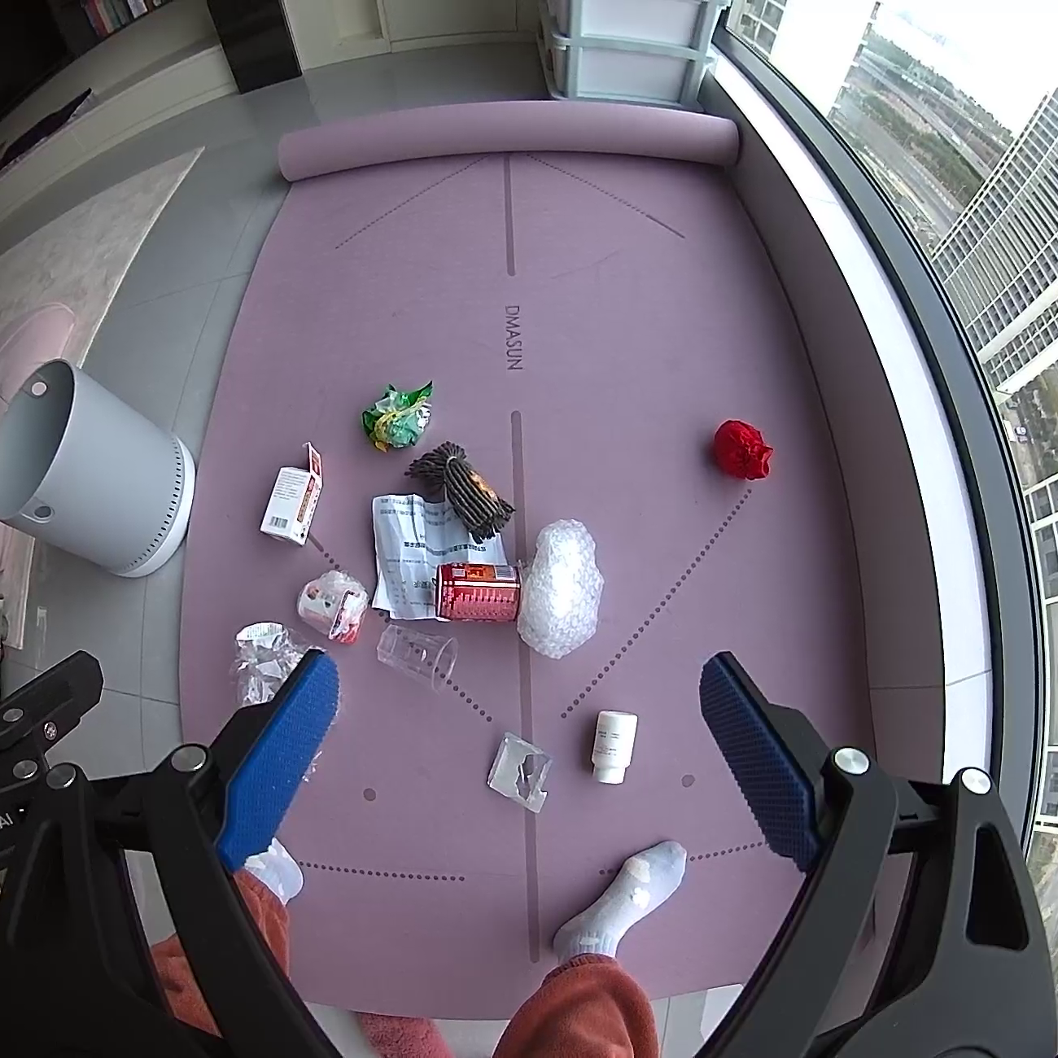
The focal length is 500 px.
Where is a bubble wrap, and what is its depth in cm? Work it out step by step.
Location: (561, 582)
Edges: (551, 657), (572, 520)
Size in pixels = sqrt((572 - 551)**2 + (657 - 520)**2) = 139 px
True size ~ 15.0 cm
Depth = focal length * true size / size in pixels = 500 * 15.0 / 139 = 54.0 cm
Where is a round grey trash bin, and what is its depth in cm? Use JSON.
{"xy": [114, 519], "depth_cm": 49.3}
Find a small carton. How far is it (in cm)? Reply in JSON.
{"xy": [295, 494], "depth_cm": 59.6}
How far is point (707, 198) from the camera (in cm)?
82.2
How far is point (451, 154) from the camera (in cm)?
80.8
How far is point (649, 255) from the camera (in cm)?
76.7
